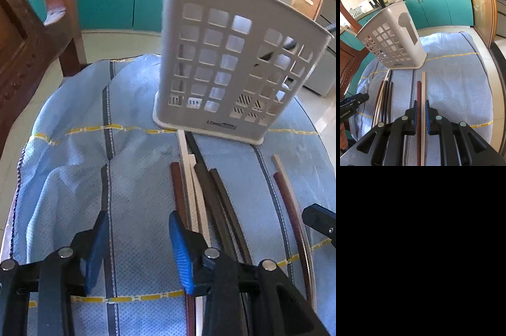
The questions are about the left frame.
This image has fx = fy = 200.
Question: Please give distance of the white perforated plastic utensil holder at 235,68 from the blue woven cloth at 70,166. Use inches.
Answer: I'd say 6.6 in.

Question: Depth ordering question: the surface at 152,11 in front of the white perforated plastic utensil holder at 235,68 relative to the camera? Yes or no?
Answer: No.

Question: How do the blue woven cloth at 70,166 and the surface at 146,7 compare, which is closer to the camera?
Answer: The blue woven cloth at 70,166 is the nearer one.

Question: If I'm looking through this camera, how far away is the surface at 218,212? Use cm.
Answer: 16.7 cm or so.

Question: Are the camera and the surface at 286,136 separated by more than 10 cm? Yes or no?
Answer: Yes.

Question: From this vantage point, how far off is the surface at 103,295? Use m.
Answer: The depth is 0.115 m.

